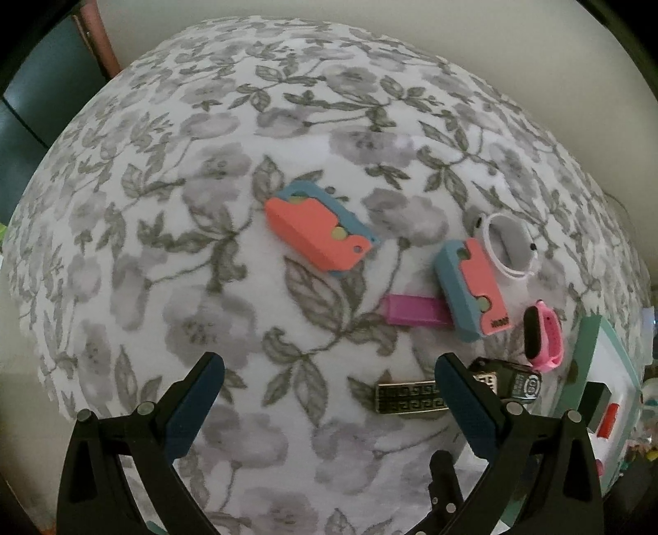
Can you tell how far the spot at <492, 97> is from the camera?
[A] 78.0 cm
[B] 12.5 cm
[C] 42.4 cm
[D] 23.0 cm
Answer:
[D]
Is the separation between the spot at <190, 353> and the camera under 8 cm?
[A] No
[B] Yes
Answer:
[A]
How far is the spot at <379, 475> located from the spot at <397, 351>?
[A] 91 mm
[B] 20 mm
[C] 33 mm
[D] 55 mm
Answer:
[A]
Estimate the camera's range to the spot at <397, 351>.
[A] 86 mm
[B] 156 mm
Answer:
[B]
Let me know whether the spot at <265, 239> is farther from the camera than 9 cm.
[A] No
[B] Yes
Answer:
[B]
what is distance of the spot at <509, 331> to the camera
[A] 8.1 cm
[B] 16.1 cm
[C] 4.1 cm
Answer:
[B]
